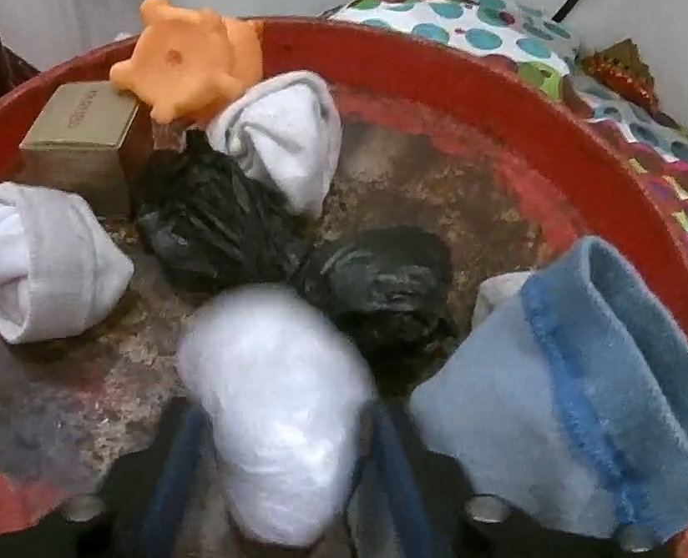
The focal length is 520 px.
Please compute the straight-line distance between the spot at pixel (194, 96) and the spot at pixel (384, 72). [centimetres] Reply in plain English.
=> Roughly 12.9 cm in a straight line.
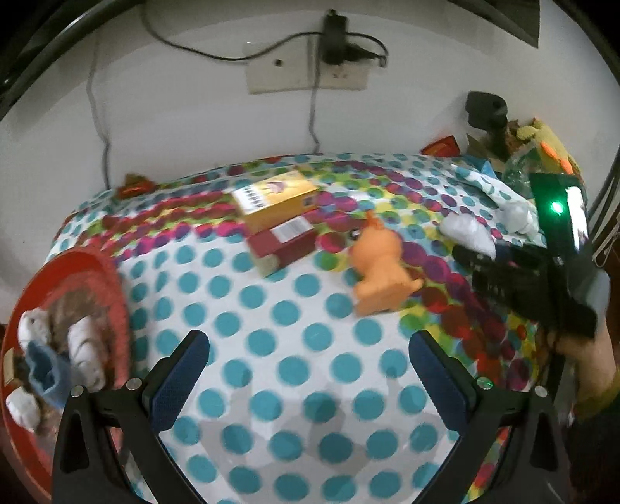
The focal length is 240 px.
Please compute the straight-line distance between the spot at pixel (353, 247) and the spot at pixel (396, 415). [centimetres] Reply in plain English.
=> Roughly 13.9 cm in a straight line.
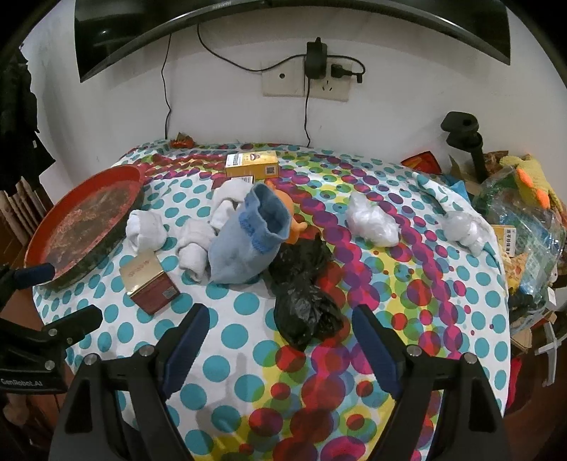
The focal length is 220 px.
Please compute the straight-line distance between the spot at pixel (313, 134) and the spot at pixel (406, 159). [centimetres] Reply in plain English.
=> Roughly 20.9 cm in a straight line.
